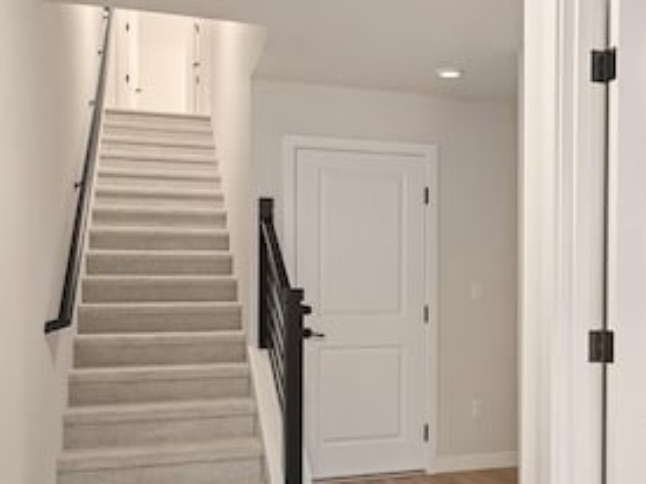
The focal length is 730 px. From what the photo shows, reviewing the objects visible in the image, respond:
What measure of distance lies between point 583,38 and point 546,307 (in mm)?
726

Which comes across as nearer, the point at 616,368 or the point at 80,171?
the point at 616,368

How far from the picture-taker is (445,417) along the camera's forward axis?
4.77 m

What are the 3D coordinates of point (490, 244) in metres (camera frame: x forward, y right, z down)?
(4.87, 1.14, 0.02)

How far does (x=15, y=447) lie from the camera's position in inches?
101

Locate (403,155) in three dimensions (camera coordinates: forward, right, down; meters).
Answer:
(4.73, 0.54, -0.56)

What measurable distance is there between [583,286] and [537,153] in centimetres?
41

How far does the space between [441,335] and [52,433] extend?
2.37 m

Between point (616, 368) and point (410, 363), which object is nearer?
point (616, 368)

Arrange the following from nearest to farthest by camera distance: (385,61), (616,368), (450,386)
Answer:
(616,368) → (385,61) → (450,386)

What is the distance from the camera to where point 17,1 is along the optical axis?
8.46 ft

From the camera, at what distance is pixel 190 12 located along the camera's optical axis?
336 cm

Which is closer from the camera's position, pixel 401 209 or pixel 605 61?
pixel 605 61

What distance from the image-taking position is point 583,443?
1867mm

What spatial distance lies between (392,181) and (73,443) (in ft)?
7.73

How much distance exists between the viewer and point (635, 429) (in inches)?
73.1

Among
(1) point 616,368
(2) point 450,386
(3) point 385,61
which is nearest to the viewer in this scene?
(1) point 616,368

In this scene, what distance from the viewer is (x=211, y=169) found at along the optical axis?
657 cm

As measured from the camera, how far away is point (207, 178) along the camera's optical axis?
6.40m

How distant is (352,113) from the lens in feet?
15.3

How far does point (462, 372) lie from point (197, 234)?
2.16 metres

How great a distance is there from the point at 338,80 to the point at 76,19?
59.7 inches

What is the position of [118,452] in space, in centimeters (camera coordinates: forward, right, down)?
(382, -100, 105)
